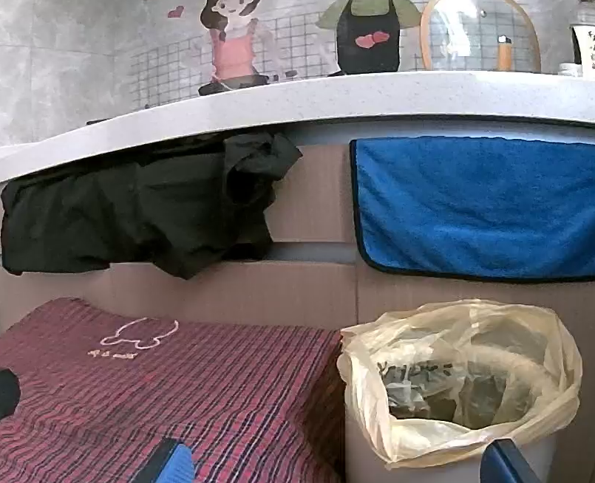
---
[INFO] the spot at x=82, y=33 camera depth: 121.5 cm
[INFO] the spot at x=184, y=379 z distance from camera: 49.7 cm
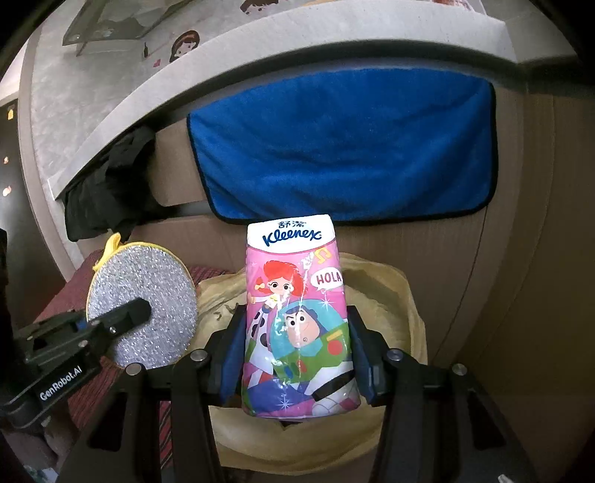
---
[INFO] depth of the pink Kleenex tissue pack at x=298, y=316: 10.0 cm
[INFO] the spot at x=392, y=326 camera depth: 19.9 cm
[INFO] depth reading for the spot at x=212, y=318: 26.5 cm
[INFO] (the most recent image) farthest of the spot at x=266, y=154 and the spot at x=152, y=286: the spot at x=266, y=154
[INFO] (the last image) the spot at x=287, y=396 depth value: 8.3 cm
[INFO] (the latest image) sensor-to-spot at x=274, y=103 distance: 20.1 cm
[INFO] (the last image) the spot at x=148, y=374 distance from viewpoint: 6.5 cm
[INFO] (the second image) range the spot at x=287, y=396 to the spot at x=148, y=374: 5.8 cm
